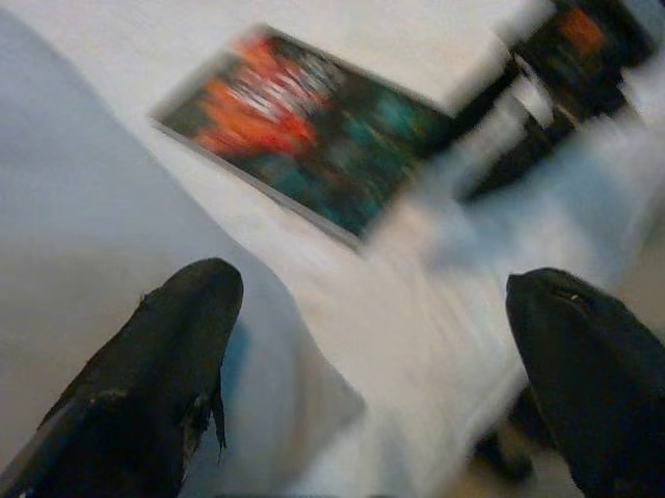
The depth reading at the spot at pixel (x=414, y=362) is 274 mm.
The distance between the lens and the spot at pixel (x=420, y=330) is 283 mm.
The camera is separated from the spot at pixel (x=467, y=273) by 305 mm.
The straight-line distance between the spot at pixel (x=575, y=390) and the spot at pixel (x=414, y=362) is 204 mm.
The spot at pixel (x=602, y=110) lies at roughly 216 mm from the camera.
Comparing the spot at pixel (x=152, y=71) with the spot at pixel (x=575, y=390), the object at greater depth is the spot at pixel (x=152, y=71).
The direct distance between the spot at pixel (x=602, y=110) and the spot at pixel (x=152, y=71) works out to 359 mm.
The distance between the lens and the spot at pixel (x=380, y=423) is 254 mm.
